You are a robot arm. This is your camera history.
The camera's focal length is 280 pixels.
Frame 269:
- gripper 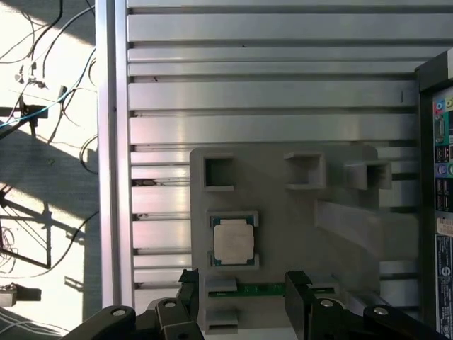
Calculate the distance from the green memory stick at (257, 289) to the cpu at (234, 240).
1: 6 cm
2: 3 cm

1

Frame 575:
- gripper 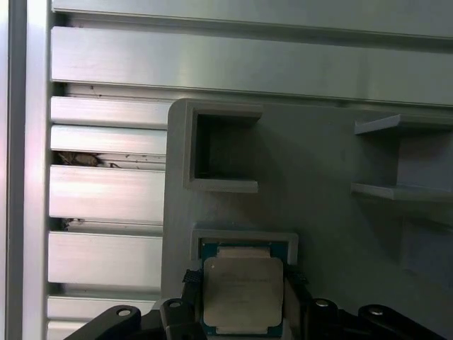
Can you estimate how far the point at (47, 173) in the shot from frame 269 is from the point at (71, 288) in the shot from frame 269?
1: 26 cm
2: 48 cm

2

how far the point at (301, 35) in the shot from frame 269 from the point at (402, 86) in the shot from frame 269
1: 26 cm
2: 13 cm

2

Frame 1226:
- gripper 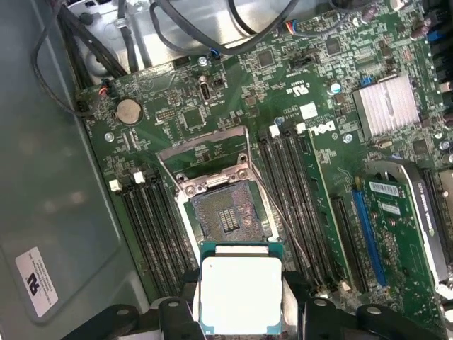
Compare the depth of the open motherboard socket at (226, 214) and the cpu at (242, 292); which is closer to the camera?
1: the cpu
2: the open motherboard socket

1

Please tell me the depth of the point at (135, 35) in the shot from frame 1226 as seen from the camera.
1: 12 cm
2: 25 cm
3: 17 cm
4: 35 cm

2

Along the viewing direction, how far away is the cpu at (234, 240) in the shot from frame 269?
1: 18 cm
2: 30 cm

2

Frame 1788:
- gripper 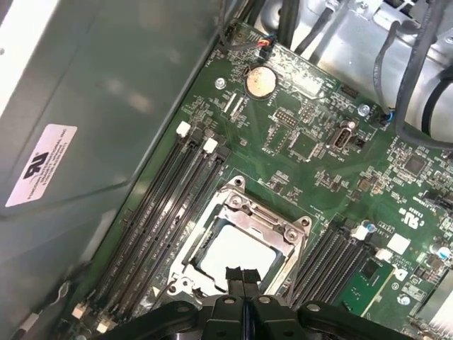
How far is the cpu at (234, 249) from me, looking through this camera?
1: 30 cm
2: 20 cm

2

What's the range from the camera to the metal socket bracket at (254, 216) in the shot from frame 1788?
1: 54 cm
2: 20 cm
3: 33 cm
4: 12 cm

2

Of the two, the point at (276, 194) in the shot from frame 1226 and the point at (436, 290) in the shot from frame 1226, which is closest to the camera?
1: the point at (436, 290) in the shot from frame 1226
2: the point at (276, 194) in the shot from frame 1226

1

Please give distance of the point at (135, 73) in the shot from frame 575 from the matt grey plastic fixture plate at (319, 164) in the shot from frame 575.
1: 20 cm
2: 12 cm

2

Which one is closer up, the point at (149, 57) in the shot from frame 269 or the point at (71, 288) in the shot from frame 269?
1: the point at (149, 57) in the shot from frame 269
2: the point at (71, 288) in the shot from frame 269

1

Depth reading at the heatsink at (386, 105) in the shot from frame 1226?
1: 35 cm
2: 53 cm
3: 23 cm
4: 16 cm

3

